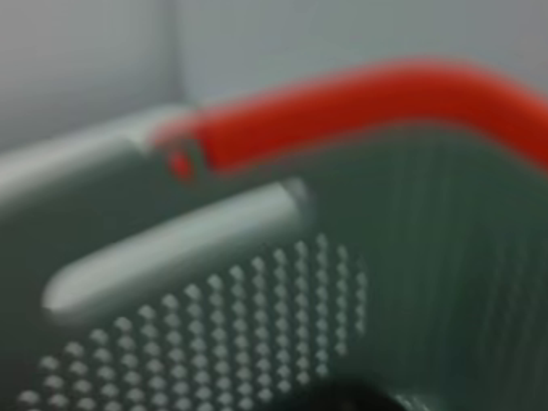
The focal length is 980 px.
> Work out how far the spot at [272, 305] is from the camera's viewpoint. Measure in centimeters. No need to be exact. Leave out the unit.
43
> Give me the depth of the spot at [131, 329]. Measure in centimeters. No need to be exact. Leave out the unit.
39
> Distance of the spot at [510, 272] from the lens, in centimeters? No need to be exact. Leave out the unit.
42
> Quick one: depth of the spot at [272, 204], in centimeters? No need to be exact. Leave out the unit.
44
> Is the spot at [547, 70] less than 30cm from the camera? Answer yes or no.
no
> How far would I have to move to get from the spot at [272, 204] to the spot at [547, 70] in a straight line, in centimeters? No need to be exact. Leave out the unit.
14
